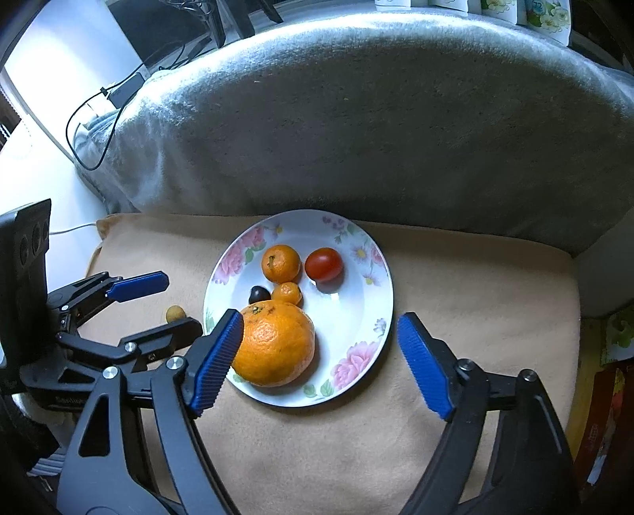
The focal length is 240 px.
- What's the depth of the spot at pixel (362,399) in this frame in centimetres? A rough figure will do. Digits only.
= 17
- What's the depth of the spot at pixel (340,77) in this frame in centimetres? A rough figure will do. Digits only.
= 11
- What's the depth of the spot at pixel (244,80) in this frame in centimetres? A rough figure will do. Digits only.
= 12
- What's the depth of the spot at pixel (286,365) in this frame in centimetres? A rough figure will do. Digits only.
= 15
